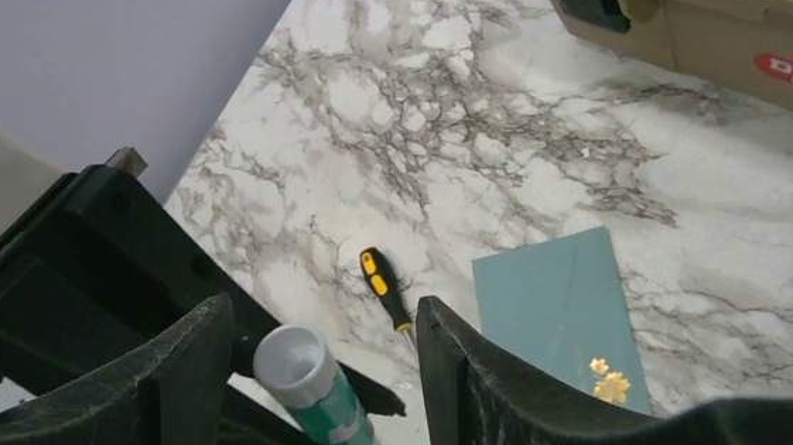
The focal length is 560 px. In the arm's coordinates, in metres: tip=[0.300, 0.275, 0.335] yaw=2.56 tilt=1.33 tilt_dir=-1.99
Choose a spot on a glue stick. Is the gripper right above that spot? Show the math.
Glue stick: pixel (294, 366)
Going straight down, the gripper lands at: (589, 408)
Gap right in the picture ≈ -0.012 m
Gap up in the picture ≈ -0.014 m (measured parallel to the ground, though from here the point appears above the landing spot)
Picture right, in the arm's axes = (cos(yaw), sin(yaw)) = (cos(2.56), sin(2.56)) = (-0.836, 0.549)
Picture up, in the arm's axes = (-sin(yaw), cos(yaw)) = (-0.549, -0.836)
Move = gap right * picture right + gap up * picture up = -0.012 * (-0.836, 0.549) + (-0.014) * (-0.549, -0.836) = (0.018, 0.005) m
Target = tip + move = (0.300, 0.275) + (0.018, 0.005) = (0.318, 0.280) m
Distance to move = sqrt(0.018^2 + 0.005^2) = 0.019 m
Lined up (within 0.02 m)? 0.019 < 0.02, so yes
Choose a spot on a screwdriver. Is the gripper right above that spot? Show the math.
Screwdriver: pixel (376, 267)
Going straight down, the gripper lands at: (589, 408)
Gap right in the picture ≈ -0.156 m
Gap up in the picture ≈ 0.132 m
Picture right, in the arm's axes = (cos(yaw), sin(yaw)) = (cos(2.56), sin(2.56)) = (-0.836, 0.549)
Picture up, in the arm's axes = (-sin(yaw), cos(yaw)) = (-0.549, -0.836)
Move = gap right * picture right + gap up * picture up = -0.156 * (-0.836, 0.549) + 0.132 * (-0.549, -0.836) = (0.058, -0.196) m
Target = tip + move = (0.300, 0.275) + (0.058, -0.196) = (0.358, 0.079) m
Distance to move = sqrt(0.058^2 + (-0.196)^2) = 0.204 m
Lined up (within 0.02 m)? 0.204 >= 0.02, so no
